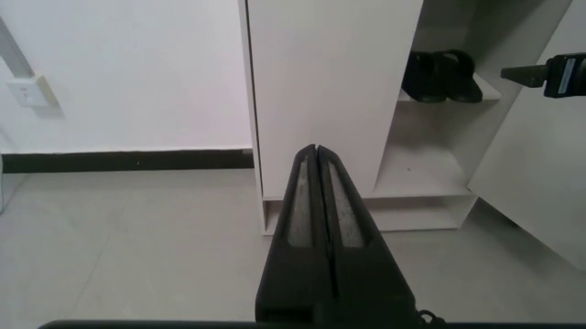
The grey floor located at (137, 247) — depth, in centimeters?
64.3 centimeters

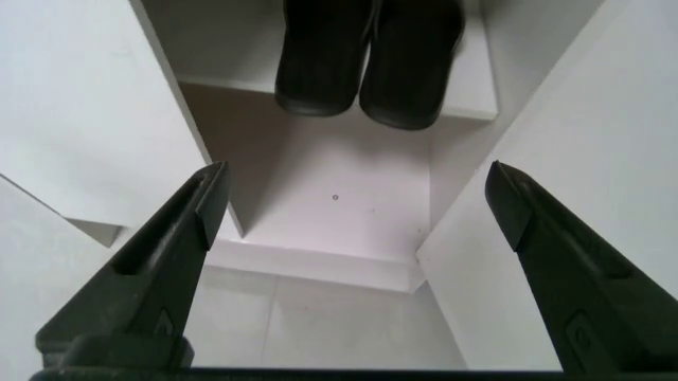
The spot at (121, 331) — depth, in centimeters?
6.2 centimeters

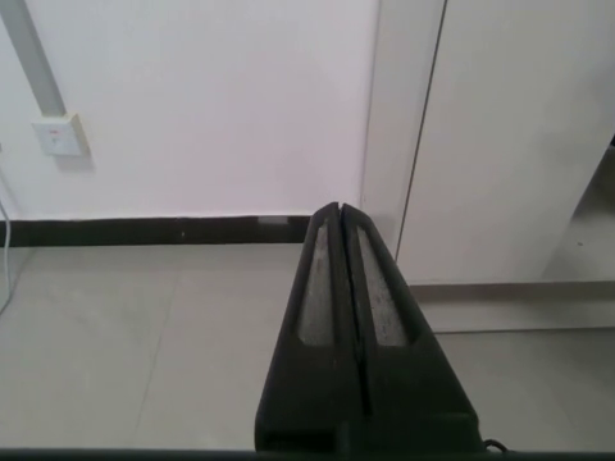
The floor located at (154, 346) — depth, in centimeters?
65.3 centimeters

